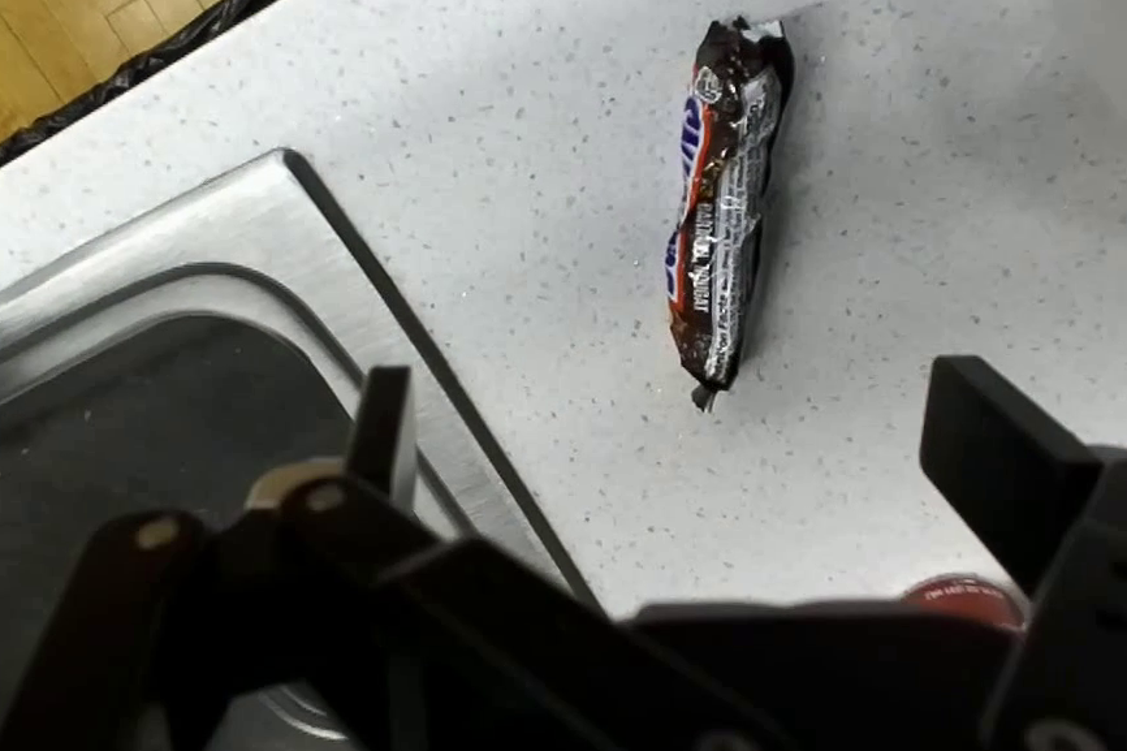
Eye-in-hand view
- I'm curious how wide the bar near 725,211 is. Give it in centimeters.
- Roughly 3.0 cm.
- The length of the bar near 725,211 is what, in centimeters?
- Roughly 12.1 cm.
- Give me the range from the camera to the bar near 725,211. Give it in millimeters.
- Roughly 324 mm.
